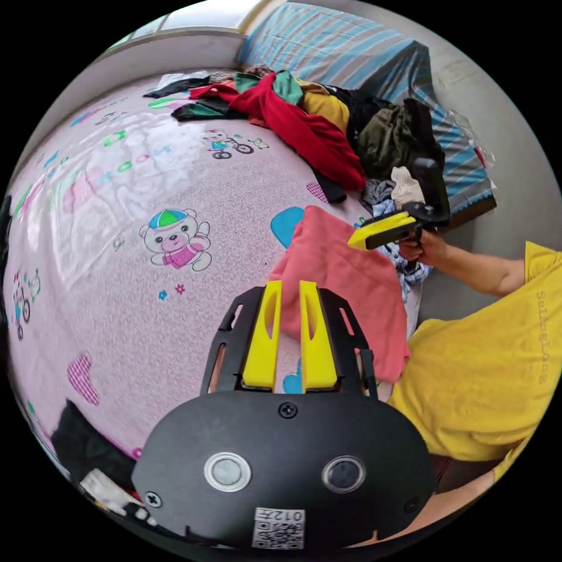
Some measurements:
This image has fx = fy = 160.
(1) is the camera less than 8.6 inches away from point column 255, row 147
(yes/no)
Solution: No
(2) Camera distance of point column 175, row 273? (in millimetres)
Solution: 236 millimetres
